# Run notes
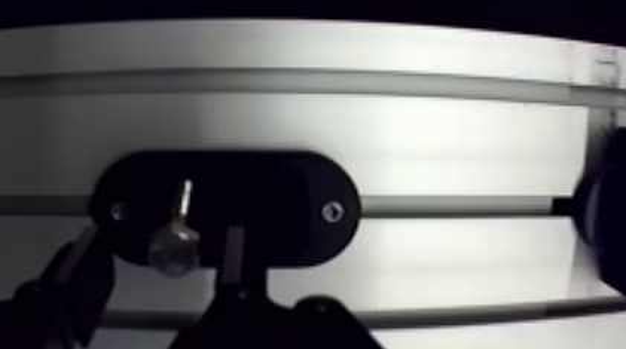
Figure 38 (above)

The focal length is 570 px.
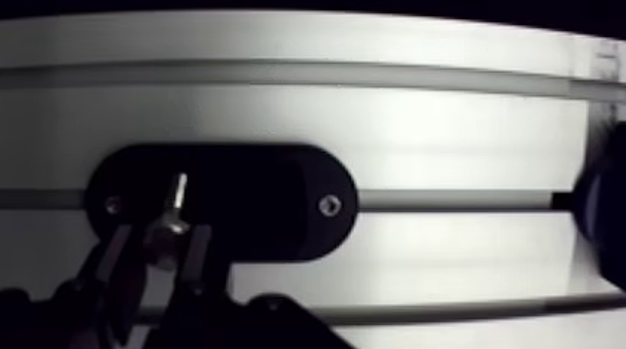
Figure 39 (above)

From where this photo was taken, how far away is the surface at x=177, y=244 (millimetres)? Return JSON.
{"value_mm": 171}

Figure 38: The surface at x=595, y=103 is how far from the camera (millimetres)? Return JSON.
{"value_mm": 240}

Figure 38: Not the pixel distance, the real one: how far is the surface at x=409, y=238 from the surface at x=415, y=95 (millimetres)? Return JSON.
{"value_mm": 59}

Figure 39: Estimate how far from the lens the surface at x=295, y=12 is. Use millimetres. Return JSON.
{"value_mm": 212}

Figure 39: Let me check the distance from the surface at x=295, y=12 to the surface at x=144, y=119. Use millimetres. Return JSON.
{"value_mm": 71}

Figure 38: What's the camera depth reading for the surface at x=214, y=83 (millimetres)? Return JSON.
{"value_mm": 222}

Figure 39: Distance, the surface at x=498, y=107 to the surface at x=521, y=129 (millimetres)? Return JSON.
{"value_mm": 14}

